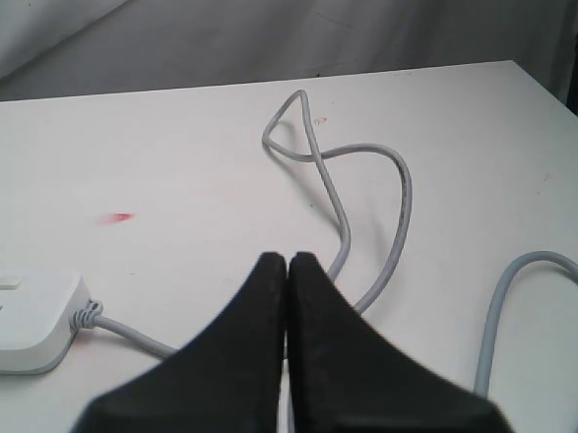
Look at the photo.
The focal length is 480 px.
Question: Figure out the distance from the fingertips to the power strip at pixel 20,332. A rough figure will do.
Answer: About 26 centimetres.

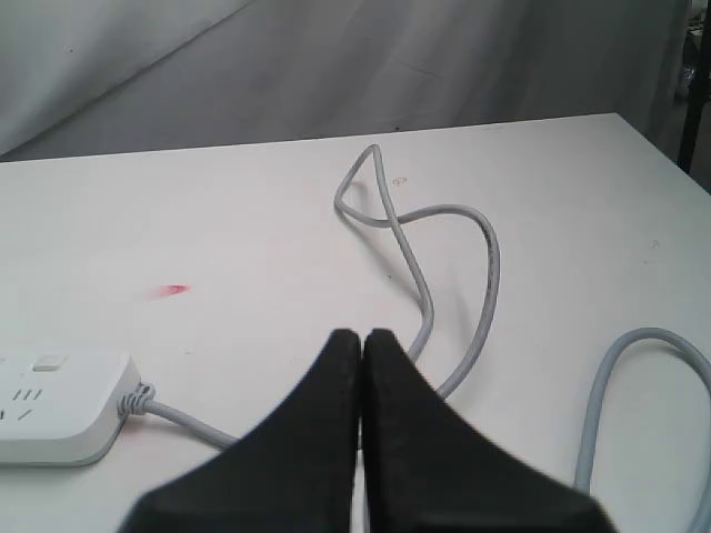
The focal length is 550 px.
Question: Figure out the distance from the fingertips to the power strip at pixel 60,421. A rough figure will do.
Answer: About 26 centimetres.

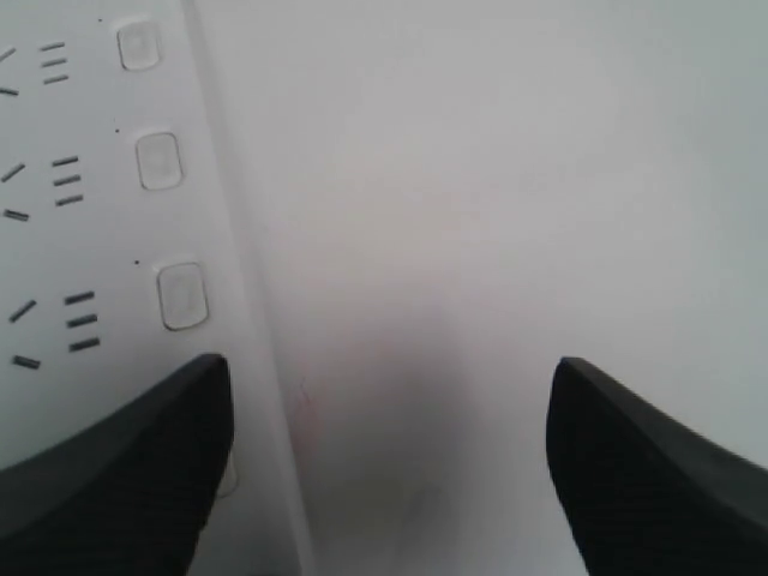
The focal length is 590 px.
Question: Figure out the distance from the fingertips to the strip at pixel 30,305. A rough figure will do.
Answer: About 10 centimetres.

